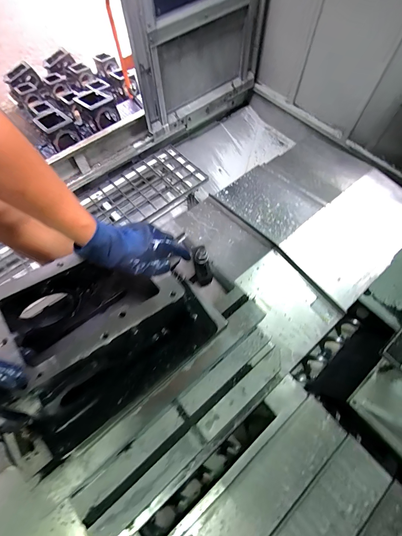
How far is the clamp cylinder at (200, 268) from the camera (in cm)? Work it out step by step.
Edges: (203, 245), (200, 286)
True size ≈ 10.1 cm
Size in the image = √((203 − 200)² + (286 − 245)²) = 41 px
Focal length ≈ 270 px
Distance = focal length × true size / size in the image = 270 × 10.1 / 41 = 66.5 cm
